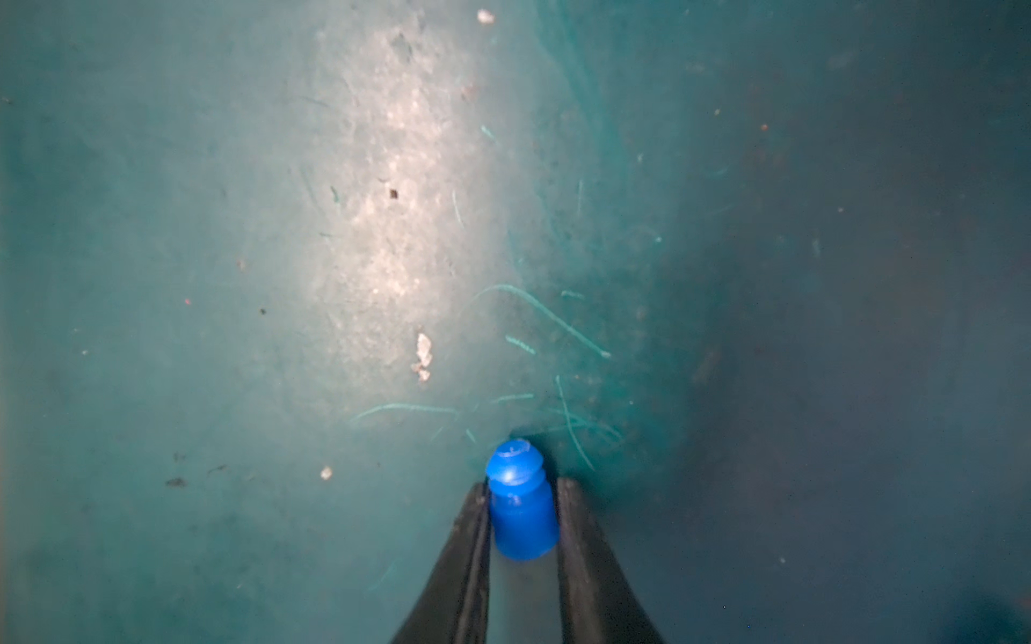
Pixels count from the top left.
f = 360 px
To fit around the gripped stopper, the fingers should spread 15 mm.
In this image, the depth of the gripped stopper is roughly 85 mm.
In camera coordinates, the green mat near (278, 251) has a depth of 95 mm.
